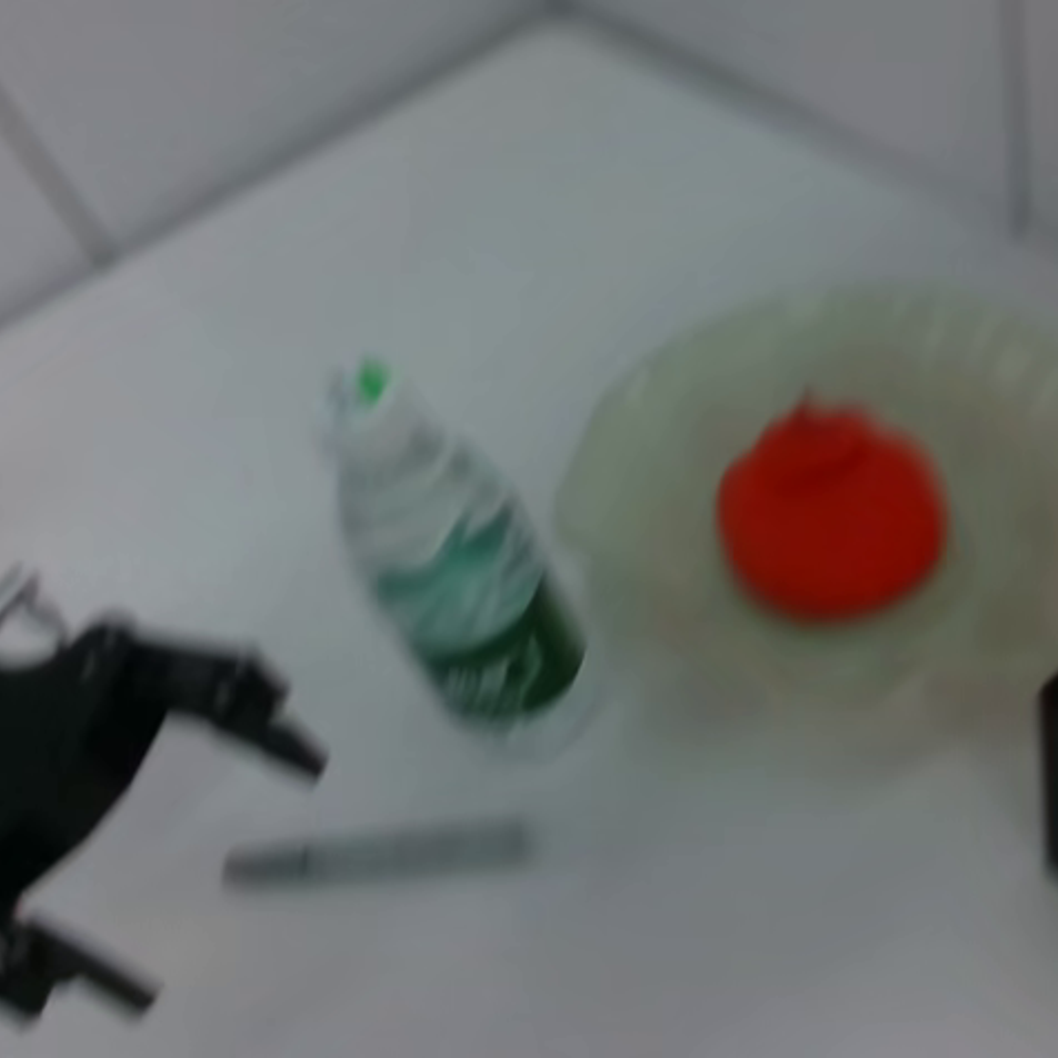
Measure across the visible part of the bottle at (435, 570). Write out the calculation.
True size ≈ 5.5 cm
Opposite edges: (380, 607), (523, 513)
Apparent size = √((523 − 380)² + (607 − 513)²) = 171 px
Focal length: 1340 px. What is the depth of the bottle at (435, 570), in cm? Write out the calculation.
Depth = focal length × true size / apparent size = 1340 × 5.5 / 171 = 43.1 cm
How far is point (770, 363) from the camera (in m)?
0.561
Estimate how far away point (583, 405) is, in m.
0.637
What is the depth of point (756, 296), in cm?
66.5
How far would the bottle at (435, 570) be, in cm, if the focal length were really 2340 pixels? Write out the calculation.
Depth = focal length × true size / apparent size = 2340 × 5.5 / 171 = 75.3 cm
